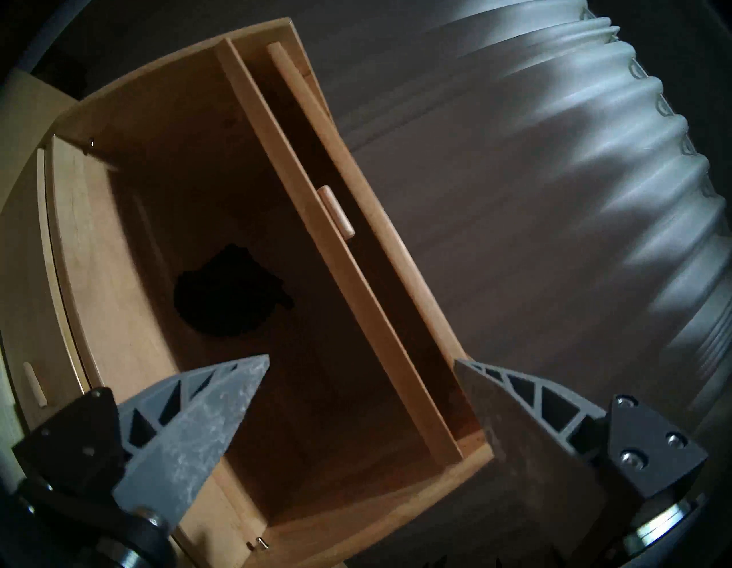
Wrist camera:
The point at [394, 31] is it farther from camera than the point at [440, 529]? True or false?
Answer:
true
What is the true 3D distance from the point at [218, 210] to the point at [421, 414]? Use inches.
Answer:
16.0 inches
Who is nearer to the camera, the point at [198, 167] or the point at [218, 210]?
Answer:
the point at [198, 167]
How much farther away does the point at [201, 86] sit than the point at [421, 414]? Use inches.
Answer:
2.2 inches
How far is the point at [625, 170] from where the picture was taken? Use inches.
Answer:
38.7 inches
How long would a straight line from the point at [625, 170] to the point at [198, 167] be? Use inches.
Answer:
60.5 inches
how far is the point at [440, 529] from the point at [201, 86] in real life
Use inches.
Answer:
52.6 inches
